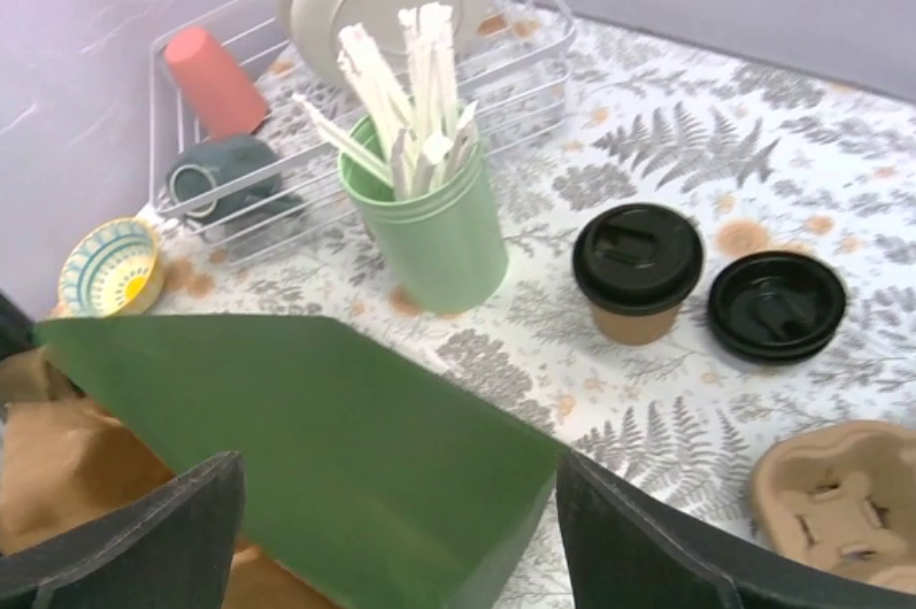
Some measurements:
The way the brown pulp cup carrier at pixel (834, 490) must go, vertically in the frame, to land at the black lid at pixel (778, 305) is up.
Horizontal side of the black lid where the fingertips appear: left
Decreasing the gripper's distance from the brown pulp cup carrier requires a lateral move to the right.
